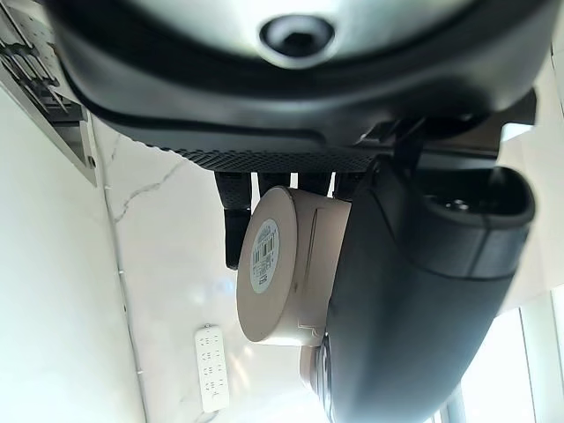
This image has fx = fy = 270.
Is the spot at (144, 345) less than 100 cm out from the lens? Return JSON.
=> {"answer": true}
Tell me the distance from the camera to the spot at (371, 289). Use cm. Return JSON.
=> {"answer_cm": 6.6}
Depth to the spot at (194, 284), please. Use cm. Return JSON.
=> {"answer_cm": 73.2}
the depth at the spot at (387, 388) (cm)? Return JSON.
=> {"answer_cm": 7.1}
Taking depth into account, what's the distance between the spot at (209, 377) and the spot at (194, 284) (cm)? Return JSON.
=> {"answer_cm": 25.2}
